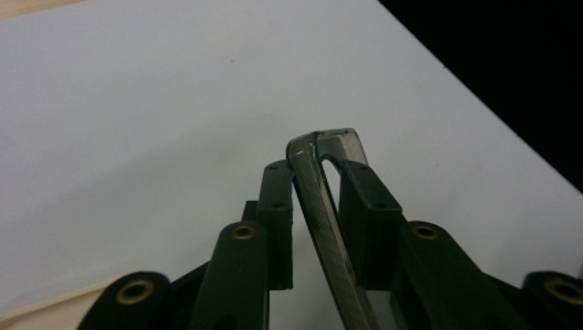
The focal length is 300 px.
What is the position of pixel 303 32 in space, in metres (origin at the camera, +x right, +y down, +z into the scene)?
(0.013, -0.147, 0.329)

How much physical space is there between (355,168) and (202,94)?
7.83 inches

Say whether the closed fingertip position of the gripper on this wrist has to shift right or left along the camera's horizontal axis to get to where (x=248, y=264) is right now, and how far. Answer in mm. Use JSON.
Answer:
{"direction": "left", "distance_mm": 18}

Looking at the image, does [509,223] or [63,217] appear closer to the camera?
[63,217]

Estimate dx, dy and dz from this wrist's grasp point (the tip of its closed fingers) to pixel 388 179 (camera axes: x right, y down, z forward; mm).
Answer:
(82, 6, 168)

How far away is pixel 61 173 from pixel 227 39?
0.610 feet

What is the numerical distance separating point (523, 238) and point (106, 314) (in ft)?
1.207

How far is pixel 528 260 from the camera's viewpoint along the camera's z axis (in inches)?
11.47

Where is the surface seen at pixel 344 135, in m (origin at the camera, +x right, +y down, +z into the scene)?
(0.022, -0.013, 0.124)

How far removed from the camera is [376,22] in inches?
14.70

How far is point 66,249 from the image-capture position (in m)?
0.186

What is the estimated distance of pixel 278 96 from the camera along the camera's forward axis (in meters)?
0.284

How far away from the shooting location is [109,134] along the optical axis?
22.4 centimetres

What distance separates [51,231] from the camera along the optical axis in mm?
188

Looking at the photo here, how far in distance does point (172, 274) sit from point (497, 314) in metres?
0.193

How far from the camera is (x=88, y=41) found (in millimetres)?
250

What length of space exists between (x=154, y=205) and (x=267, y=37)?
20.3 centimetres

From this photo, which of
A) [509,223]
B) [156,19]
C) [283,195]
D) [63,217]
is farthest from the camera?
[509,223]

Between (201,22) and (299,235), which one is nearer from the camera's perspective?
(299,235)

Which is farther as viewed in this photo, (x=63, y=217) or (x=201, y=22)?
(x=201, y=22)

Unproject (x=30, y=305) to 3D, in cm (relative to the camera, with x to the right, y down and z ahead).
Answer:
(-14.9, 8.0, 16.9)

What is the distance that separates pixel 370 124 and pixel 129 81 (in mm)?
224

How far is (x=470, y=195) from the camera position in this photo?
11.94 inches

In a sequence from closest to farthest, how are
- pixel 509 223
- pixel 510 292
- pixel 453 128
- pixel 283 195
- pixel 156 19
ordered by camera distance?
pixel 510 292 < pixel 283 195 < pixel 156 19 < pixel 509 223 < pixel 453 128

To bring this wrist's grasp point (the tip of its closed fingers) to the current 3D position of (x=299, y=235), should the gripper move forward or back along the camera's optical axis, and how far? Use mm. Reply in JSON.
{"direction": "forward", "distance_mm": 122}

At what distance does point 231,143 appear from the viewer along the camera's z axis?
0.251 meters

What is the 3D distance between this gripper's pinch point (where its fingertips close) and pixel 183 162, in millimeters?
151
